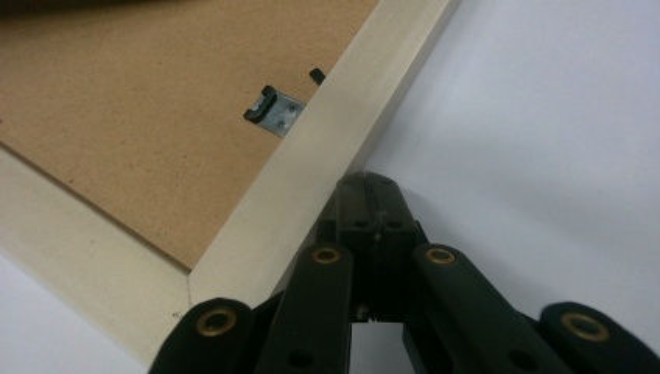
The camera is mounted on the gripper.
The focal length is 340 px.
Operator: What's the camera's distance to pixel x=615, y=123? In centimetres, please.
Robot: Maybe 12.1 centimetres.
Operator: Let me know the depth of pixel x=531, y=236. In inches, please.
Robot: Depth: 4.3 inches.
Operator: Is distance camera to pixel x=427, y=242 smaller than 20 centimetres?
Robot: Yes
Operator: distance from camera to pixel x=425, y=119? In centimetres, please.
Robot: Around 12.6 centimetres.
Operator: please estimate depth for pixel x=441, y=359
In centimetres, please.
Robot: Depth: 6.4 centimetres.
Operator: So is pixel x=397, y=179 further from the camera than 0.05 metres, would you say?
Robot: Yes
